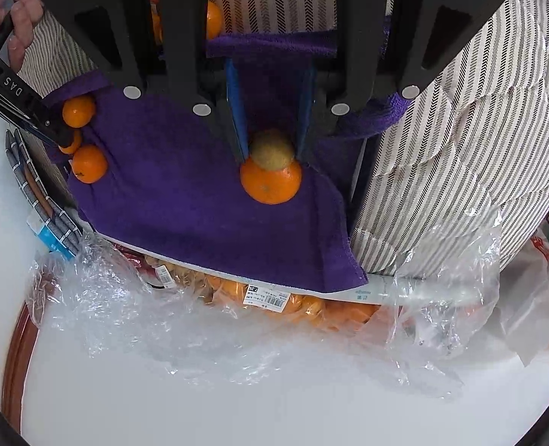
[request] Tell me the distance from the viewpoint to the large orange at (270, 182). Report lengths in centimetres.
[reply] 14.2 cm
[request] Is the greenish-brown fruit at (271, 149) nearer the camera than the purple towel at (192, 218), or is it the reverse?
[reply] The greenish-brown fruit
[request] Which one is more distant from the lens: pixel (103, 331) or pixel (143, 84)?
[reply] Pixel (103, 331)
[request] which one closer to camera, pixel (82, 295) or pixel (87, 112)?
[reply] Pixel (87, 112)
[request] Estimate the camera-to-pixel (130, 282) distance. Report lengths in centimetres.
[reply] 31.2 cm
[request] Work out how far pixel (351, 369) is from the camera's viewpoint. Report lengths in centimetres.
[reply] 30.6 cm
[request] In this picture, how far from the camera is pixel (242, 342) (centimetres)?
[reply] 32.5 cm
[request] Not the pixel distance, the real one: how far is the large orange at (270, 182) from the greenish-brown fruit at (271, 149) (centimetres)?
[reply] 2.8 cm
